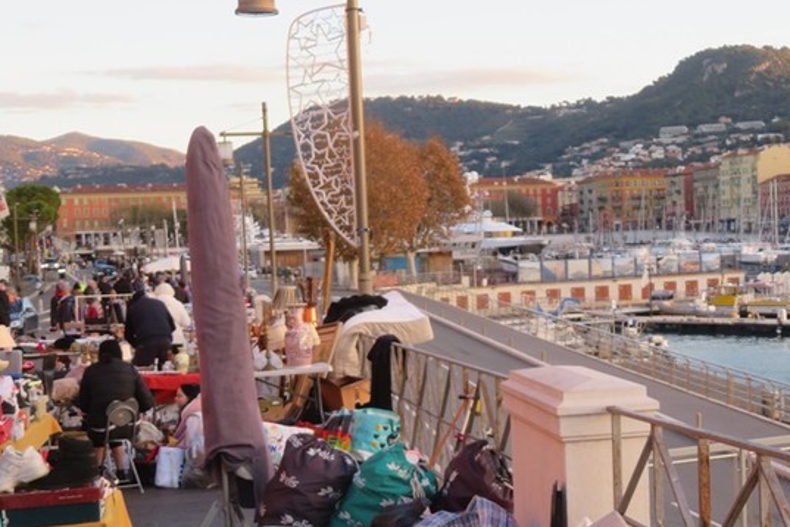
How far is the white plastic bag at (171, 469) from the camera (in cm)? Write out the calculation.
Endpoints: (169, 445), (169, 489)
True size ≈ 34.6 cm
Apparent size = 489 − 445 = 44 px
Focal length ≈ 1300 px
Depth = focal length × true size / apparent size = 1300 × 34.6 / 44 = 1022.3 cm
